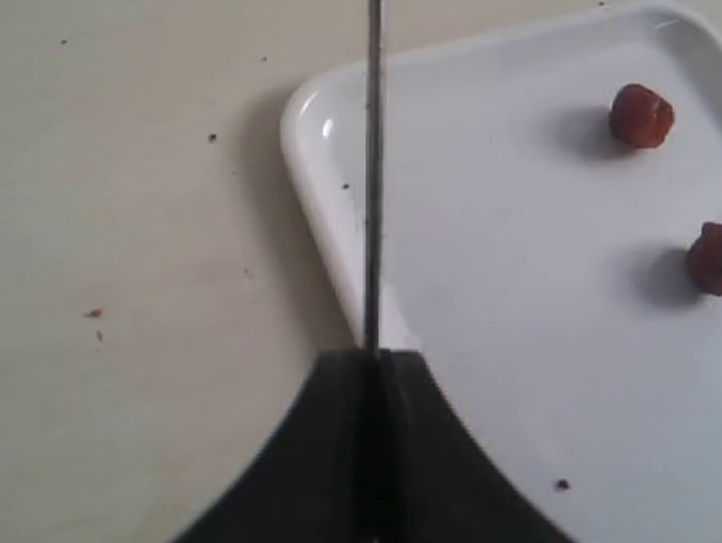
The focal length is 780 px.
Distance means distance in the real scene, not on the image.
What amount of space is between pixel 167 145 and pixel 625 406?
0.176 m

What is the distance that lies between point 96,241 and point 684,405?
0.199 meters

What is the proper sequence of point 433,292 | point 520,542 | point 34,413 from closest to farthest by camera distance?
1. point 520,542
2. point 34,413
3. point 433,292

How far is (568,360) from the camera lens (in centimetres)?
26.3

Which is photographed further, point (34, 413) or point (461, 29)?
point (461, 29)

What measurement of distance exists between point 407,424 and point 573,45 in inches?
10.13

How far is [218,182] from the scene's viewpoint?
0.265 m

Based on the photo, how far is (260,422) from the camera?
24.0 cm

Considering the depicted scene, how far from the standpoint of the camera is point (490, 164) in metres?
0.286

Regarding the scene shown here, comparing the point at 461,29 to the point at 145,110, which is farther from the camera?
the point at 461,29

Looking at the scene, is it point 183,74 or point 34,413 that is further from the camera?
point 183,74

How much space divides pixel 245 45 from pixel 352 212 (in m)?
0.078

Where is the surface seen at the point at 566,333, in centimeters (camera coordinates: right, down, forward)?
(6.9, 2.1, 26.7)

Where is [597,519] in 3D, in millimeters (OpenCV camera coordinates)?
(71, 74, 246)

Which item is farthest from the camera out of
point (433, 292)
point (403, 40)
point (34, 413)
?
point (403, 40)

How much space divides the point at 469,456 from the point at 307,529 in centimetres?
2.3

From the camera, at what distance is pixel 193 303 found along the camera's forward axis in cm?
24.9

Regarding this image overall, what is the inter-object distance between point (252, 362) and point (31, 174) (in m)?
0.095

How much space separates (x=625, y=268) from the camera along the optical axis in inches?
11.02

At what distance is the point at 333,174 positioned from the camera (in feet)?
0.891

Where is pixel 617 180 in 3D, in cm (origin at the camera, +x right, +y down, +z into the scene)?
(9.7, -3.4, 29.3)

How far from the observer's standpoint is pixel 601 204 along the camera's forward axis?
0.944 ft

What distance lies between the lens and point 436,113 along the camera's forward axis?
289 mm
